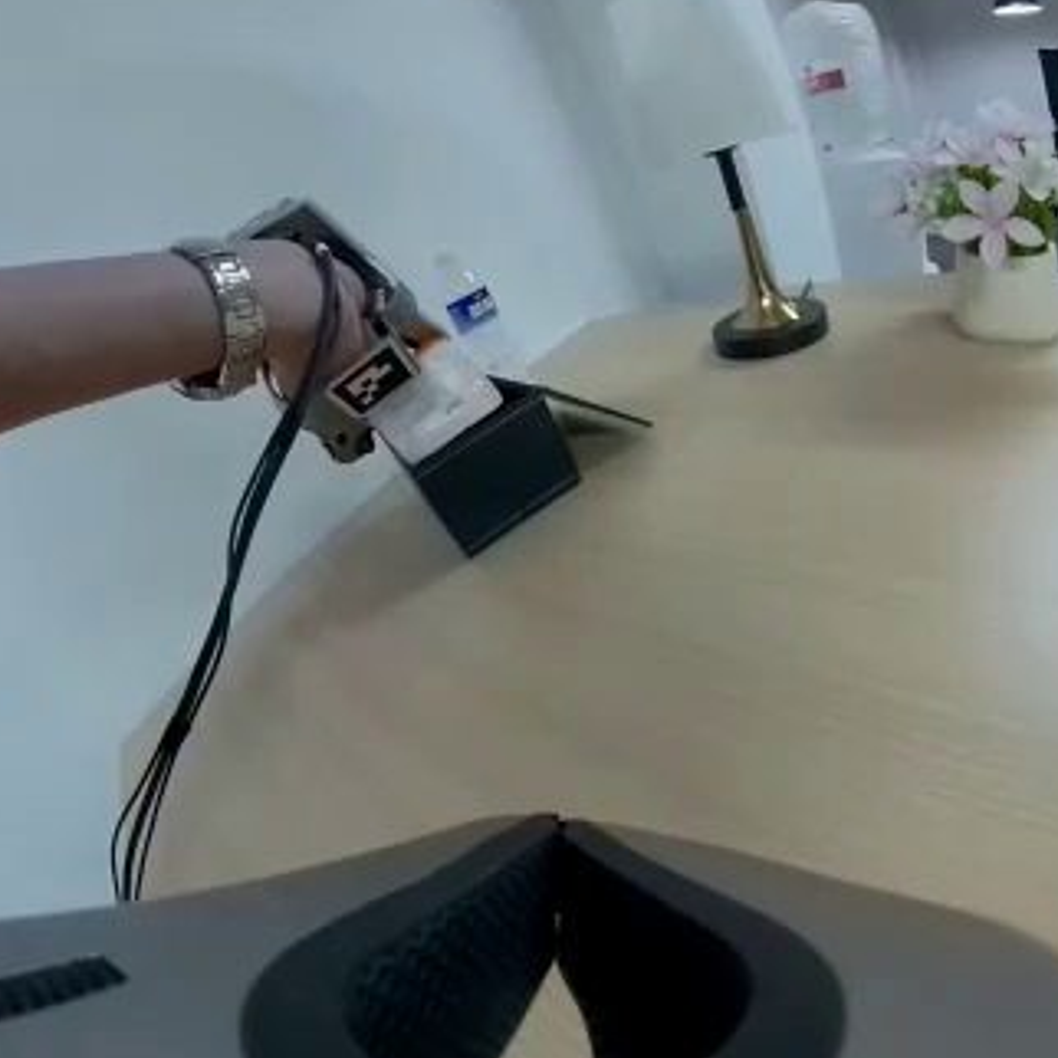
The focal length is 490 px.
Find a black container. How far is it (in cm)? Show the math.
Position in the image: (507, 464)
Edge pixels: (432, 503), (554, 418)
Size in the image = √((554 - 432)² + (503 - 418)²) = 149 px
Physical size ≈ 11.9 cm
Depth = focal length · physical size / size in the image = 490 · 11.9 / 149 = 39.1 cm
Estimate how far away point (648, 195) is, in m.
0.900
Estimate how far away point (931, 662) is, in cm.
19.5
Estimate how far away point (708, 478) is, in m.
0.364
